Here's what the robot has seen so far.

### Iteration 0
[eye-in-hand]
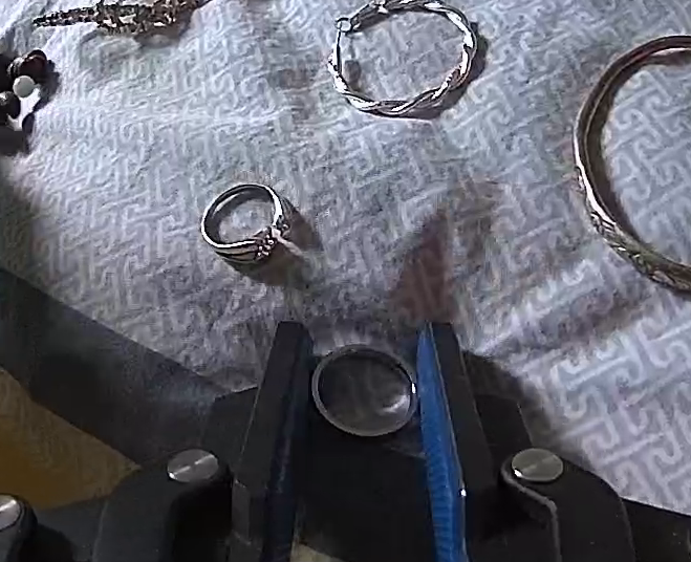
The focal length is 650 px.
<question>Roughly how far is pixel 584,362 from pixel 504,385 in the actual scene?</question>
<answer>1.5 centimetres</answer>

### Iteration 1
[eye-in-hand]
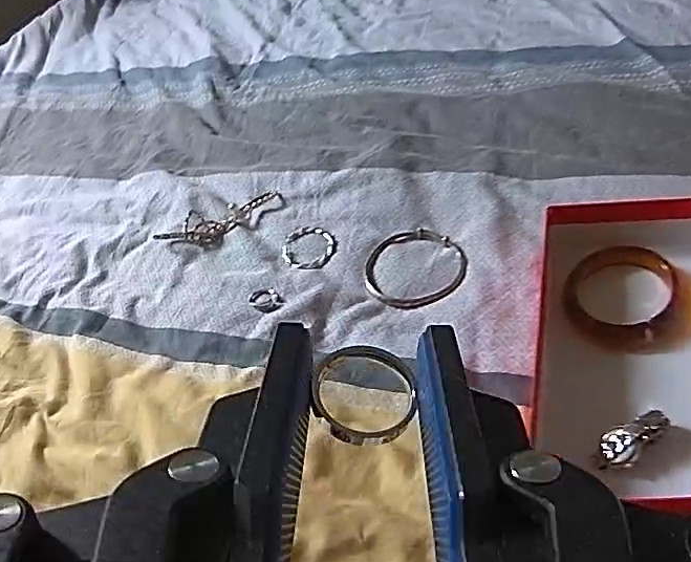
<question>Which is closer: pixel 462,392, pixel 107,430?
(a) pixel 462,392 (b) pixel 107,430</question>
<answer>(a)</answer>
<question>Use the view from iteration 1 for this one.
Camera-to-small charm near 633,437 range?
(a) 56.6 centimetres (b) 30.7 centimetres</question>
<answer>(b)</answer>
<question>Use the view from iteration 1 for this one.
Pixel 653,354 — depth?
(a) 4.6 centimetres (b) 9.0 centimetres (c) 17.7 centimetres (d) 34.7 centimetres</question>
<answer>(d)</answer>

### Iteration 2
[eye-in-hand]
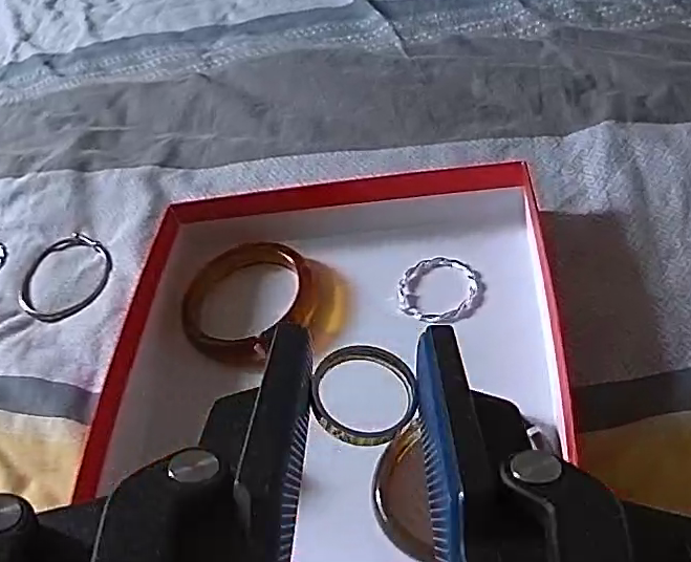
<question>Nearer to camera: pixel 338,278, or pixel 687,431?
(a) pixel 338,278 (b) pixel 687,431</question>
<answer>(b)</answer>
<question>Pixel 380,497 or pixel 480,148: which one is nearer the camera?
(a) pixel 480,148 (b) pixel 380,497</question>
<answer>(b)</answer>
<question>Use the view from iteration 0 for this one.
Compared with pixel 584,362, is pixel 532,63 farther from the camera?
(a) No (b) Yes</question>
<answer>(b)</answer>
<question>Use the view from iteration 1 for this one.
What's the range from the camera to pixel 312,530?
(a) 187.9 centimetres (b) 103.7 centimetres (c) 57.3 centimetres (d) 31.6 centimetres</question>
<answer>(d)</answer>
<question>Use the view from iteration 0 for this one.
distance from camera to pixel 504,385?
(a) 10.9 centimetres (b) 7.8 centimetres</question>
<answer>(a)</answer>
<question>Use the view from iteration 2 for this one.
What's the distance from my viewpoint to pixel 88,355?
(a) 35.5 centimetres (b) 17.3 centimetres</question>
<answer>(a)</answer>
